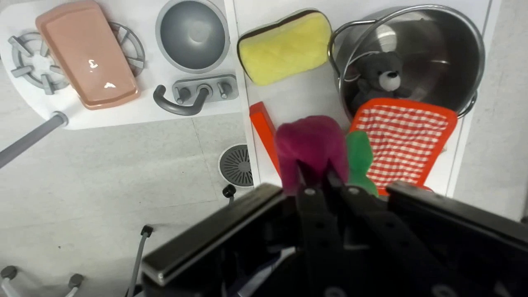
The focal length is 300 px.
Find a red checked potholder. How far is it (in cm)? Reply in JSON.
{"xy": [407, 126], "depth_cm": 27.0}
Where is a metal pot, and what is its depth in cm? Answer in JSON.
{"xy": [427, 32], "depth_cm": 26.9}
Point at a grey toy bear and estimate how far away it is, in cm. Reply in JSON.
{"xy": [378, 67], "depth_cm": 28.5}
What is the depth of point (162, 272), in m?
0.084
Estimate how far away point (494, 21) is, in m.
0.285
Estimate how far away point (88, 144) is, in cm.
134.9
